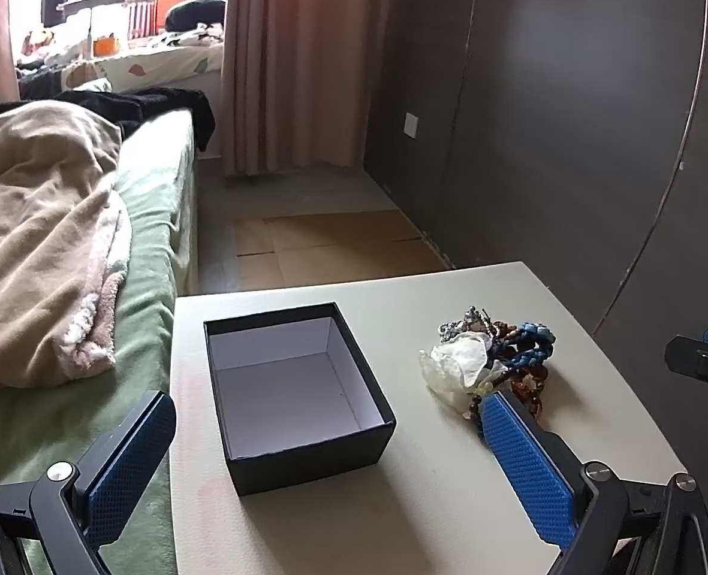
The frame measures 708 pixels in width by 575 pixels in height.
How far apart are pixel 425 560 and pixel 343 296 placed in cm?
26.2

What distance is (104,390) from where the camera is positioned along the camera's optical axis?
24.9 centimetres

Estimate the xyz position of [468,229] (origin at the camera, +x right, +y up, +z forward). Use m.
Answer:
(0.359, 0.181, 1.108)

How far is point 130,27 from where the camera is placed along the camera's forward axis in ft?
4.808

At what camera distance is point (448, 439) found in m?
0.265

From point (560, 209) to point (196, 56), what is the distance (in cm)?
147.2

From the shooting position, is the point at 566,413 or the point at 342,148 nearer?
the point at 566,413

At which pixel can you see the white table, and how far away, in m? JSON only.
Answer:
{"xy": [383, 539], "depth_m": 0.197}

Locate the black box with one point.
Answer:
(306,444)

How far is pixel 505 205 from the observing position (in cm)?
93.6

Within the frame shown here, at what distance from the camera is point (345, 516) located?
0.685 ft

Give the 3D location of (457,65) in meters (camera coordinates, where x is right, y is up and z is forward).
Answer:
(0.341, 0.704, 0.994)

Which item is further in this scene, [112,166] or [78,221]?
[112,166]

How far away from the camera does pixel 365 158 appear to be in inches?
69.64

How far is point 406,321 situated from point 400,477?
164mm

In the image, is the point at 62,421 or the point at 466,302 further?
the point at 466,302

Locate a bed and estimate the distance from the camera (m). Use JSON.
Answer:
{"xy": [145, 203], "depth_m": 0.509}

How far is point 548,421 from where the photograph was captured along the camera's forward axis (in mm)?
281

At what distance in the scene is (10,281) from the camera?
24.3 cm

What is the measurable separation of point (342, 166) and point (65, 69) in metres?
1.417
